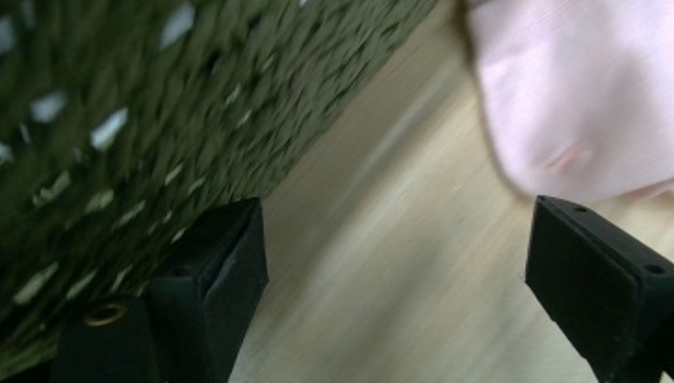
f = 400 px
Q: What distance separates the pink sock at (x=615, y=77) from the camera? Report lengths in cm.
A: roughly 13.7 centimeters
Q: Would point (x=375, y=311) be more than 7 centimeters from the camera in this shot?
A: yes
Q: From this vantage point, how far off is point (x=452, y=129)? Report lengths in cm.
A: roughly 13.2 centimeters
